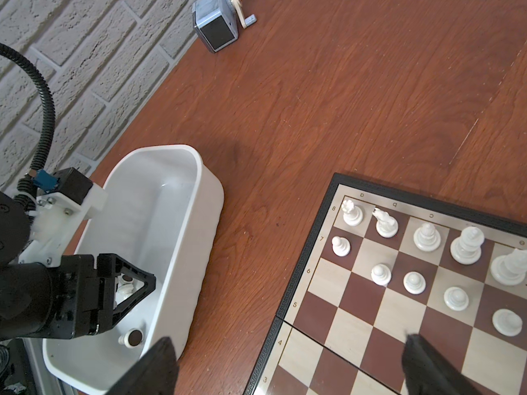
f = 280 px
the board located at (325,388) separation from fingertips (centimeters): 16
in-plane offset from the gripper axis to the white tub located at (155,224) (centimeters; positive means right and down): (-19, 13)
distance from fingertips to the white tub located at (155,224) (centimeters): 36
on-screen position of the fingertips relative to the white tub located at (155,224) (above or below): below
